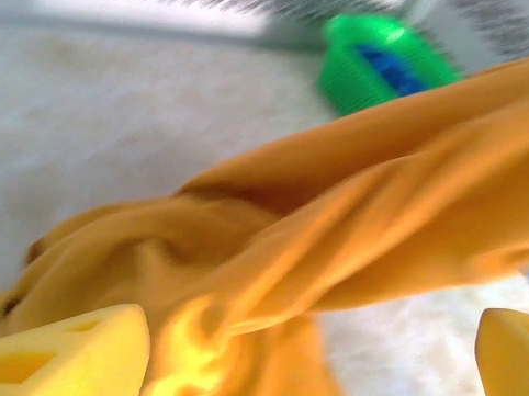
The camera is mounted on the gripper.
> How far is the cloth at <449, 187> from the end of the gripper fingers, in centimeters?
About 10.5 centimeters straight-line.
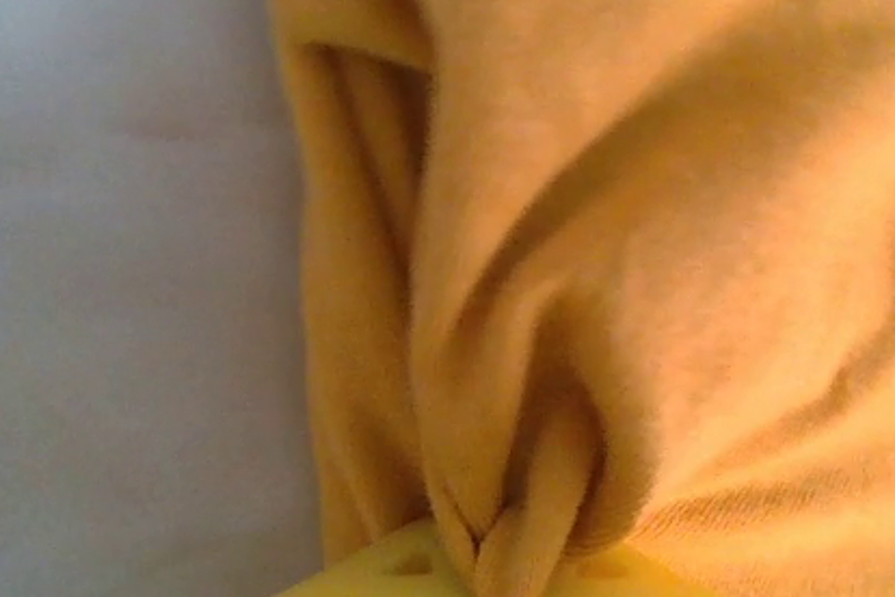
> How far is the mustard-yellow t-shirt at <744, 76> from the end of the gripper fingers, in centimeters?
About 7.2 centimeters straight-line.
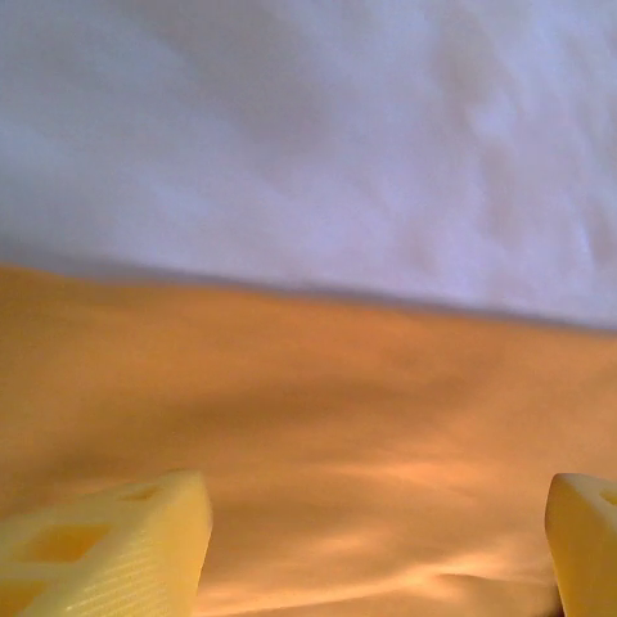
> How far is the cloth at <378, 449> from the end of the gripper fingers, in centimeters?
About 8.0 centimeters straight-line.
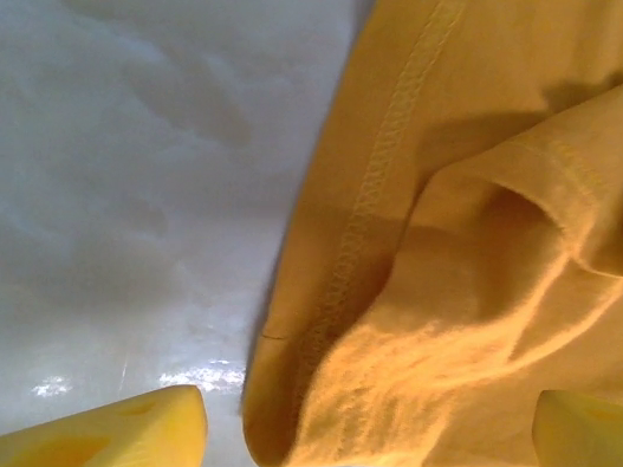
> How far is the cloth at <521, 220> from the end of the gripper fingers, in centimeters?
About 7.0 centimeters straight-line.
